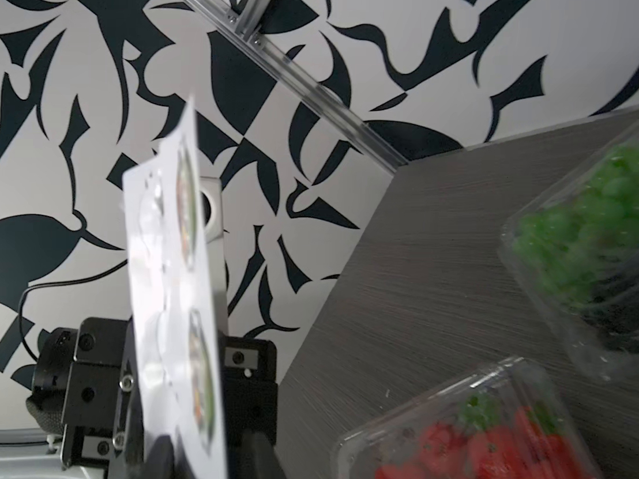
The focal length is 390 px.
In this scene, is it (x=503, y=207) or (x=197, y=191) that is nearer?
(x=197, y=191)

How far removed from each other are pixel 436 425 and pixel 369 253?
1.249 feet

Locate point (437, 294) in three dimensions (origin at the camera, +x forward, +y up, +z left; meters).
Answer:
(0.558, -0.066, -0.142)

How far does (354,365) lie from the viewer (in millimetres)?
597

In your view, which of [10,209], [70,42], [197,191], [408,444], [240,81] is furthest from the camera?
[240,81]

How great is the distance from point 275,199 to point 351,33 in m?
0.30

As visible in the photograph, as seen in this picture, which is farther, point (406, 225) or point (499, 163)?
point (406, 225)

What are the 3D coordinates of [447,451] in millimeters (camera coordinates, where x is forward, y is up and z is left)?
(364, -164, -99)

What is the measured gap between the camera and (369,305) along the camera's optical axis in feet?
2.13

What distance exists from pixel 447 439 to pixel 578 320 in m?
0.13

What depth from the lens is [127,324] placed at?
0.17 meters

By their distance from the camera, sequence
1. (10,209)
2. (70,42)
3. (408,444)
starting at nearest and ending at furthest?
(408,444)
(10,209)
(70,42)

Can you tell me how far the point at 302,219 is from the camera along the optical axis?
0.81 metres

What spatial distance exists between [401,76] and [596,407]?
47.6cm

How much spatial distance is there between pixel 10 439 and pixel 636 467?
45.1 centimetres

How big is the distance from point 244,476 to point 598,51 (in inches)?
22.27

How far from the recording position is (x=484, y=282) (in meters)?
0.52

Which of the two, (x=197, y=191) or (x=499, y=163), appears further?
(x=499, y=163)

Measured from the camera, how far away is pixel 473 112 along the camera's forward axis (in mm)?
664

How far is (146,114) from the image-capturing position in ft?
2.17

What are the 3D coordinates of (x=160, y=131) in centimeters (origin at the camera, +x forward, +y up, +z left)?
(67.3, 19.0, 29.8)

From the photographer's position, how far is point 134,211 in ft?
0.29

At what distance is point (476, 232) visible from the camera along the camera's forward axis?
0.57m
